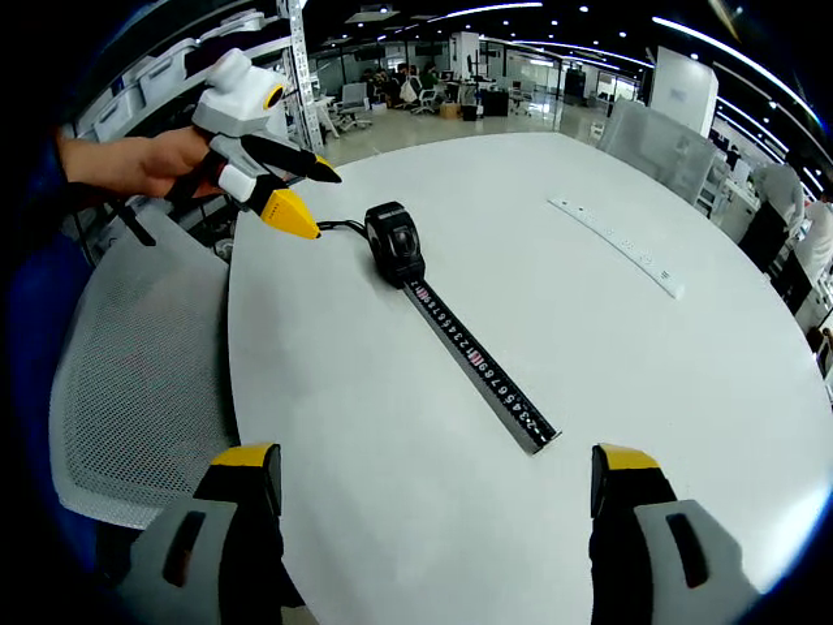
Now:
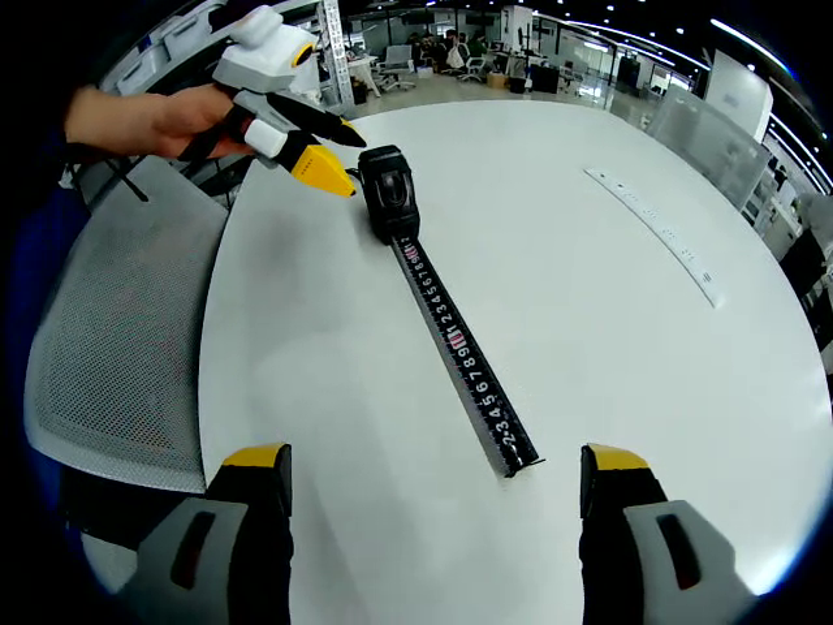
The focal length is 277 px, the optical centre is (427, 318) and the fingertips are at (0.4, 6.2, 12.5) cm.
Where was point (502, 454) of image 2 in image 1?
[529, 436]
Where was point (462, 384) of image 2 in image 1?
[487, 391]
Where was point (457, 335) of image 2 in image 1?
[475, 354]
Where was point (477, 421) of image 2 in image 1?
[503, 415]
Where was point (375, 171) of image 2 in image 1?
[387, 226]
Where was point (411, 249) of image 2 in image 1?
[422, 291]
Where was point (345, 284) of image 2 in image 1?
[370, 325]
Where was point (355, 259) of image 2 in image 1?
[374, 303]
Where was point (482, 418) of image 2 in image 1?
[508, 413]
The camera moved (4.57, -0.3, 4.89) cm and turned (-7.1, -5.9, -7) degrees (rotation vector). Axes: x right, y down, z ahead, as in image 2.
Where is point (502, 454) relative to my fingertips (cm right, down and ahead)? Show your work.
Match in image 1: (529, 436)
Lens distortion: too large to triangulate
Estimated depth ≈ 15.1 cm
Right of the camera ≈ 4.5 cm
Down from the camera ≈ 8.3 cm
Offset = (right, down, depth) - fingertips = (4.5, 8.3, 15.1) - (0.4, 6.2, 12.5) = (4.1, 2.1, 2.6) cm
Between the fingers? no
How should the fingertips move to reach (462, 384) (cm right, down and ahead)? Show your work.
Match in image 1: (487, 391)
Lens distortion: small
Without the rotation = (487, 391) rotated by (7.1, 5.9, 7) degrees = (508, 365)
Parallax in x = 508 - 462 = 46 px
Pixels from centre = 508 - 427 = 81 px
Depth = (focal length * move right - pixels from centre * move ahead) / parallax = (277 * 4.57 - 81 * 4.89) / 46 = (1265.89 - 396.09) / 46 = 869.8 / 46 = 18.9 cm
Right of the camera = (x - centre x) * depth / focal length = (462 - 427) * 18.9 / 277 = 2.4 cm
Down from the camera = (y - centre y) * depth / focal length = (384 - 318) * 18.9 / 277 = 4.5 cm
Offset = (right, down, depth) - fingertips = (2.4, 4.5, 18.9) - (0.4, 6.2, 12.5) = (2.0, -1.7, 6.4) cm
Between the fingers? no
